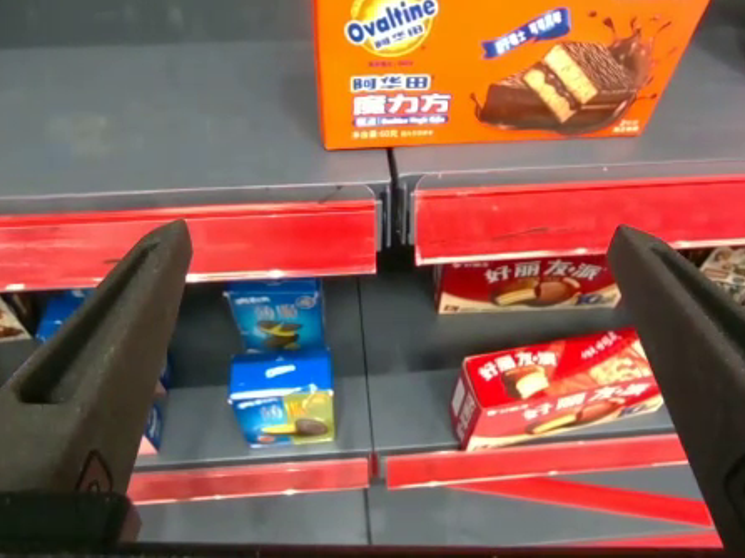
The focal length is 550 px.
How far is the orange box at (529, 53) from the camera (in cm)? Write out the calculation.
Physical size ≈ 17.5 cm
Endpoints: (316, 53), (682, 53)
Apparent size = 682 - 316 = 366 px
Depth = focal length · physical size / apparent size = 550 · 17.5 / 366 = 26.3 cm
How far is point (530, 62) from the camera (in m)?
0.267
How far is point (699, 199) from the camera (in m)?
0.295
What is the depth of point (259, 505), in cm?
61.2
